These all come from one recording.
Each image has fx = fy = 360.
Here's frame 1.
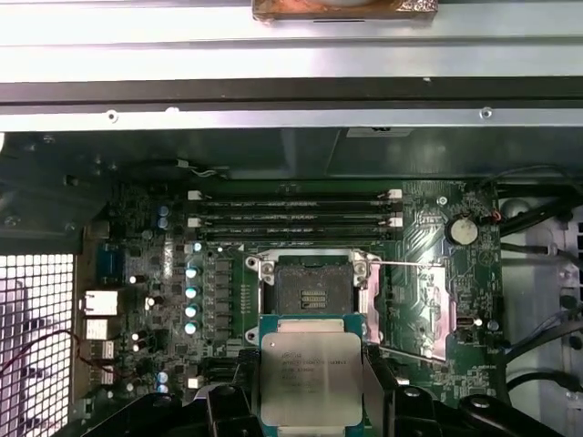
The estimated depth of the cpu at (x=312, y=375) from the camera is 14.9 cm.
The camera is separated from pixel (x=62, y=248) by 23.0 cm.
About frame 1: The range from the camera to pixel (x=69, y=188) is 19.6 cm.
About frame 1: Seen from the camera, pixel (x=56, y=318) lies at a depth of 22.5 cm.
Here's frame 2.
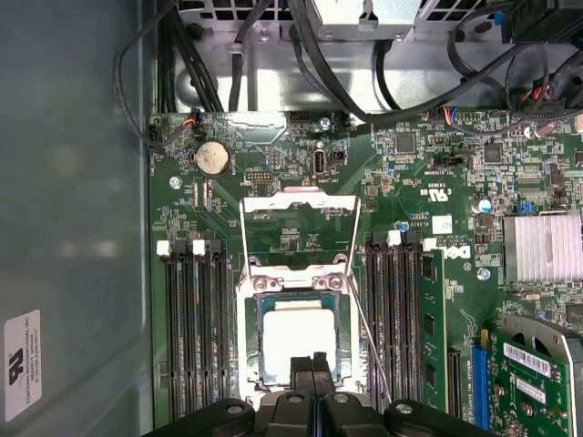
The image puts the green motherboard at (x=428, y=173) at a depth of 23.3 cm.
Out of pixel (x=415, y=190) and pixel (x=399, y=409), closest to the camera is pixel (x=399, y=409).
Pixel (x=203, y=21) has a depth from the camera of 23.5 cm.
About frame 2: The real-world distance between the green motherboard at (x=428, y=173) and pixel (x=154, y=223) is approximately 17.7 cm.
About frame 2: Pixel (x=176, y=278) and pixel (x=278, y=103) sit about 13.2 cm from each other.
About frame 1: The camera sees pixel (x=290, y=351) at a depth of 15.1 cm.
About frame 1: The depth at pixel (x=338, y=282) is 27.1 cm.
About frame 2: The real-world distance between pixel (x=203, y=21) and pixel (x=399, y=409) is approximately 24.5 cm.
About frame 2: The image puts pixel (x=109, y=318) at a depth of 17.4 cm.
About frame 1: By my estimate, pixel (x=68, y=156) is 18.4 cm from the camera.
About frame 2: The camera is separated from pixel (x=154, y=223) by 22.4 cm.
